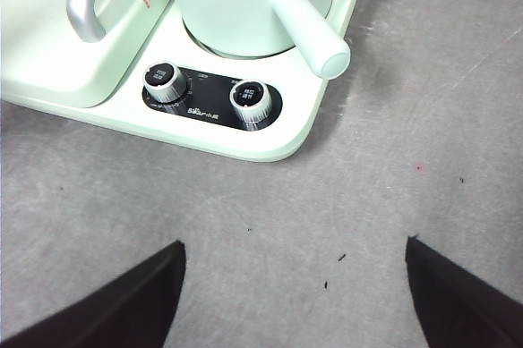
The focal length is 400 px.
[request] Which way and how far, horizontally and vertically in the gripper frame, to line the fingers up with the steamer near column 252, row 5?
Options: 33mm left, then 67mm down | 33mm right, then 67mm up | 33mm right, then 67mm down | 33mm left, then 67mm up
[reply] 33mm left, then 67mm up
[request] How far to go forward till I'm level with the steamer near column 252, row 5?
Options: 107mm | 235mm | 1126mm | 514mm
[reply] 235mm
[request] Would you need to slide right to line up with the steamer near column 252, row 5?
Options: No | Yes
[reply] No
